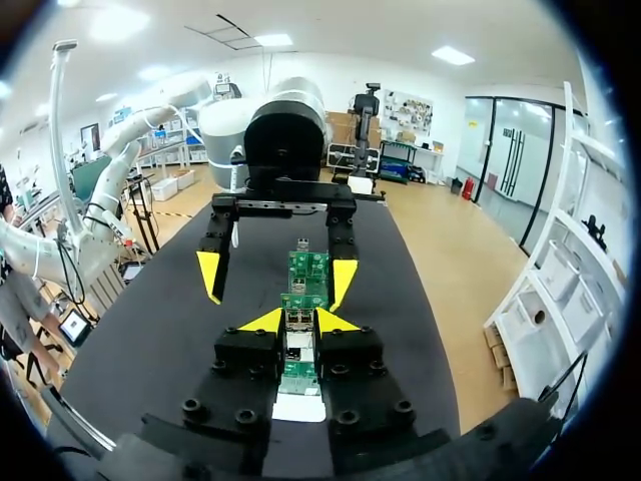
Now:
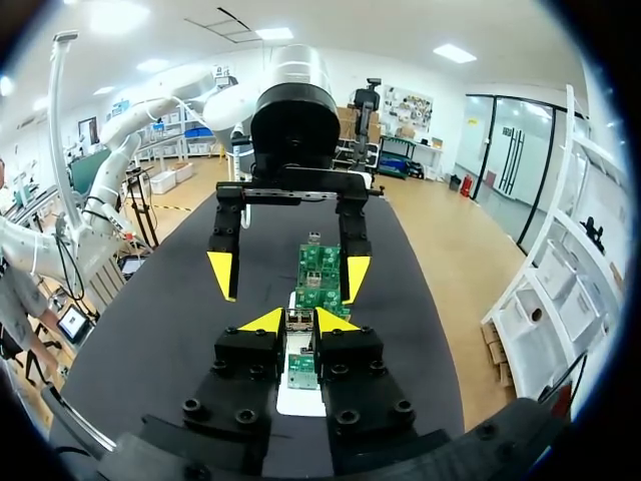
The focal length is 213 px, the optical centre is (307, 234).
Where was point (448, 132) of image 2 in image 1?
[448, 135]
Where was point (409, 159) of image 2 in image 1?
[410, 164]
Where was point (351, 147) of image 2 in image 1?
[351, 153]
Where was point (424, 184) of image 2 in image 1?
[425, 189]
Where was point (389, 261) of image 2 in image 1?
[385, 265]
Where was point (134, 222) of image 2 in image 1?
[135, 229]
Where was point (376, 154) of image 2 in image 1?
[376, 159]
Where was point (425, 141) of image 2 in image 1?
[425, 145]
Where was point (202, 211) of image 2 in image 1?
[200, 218]
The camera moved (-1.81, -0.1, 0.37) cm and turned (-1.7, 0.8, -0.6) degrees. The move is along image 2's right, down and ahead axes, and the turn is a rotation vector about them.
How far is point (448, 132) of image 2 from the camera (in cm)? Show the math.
Same point in image 1: (448, 135)
Lens distortion: too large to triangulate
Depth ~ 338.8 cm
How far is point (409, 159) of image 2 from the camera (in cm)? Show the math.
Same point in image 1: (410, 164)
Lens distortion: too large to triangulate
Depth ~ 356.3 cm
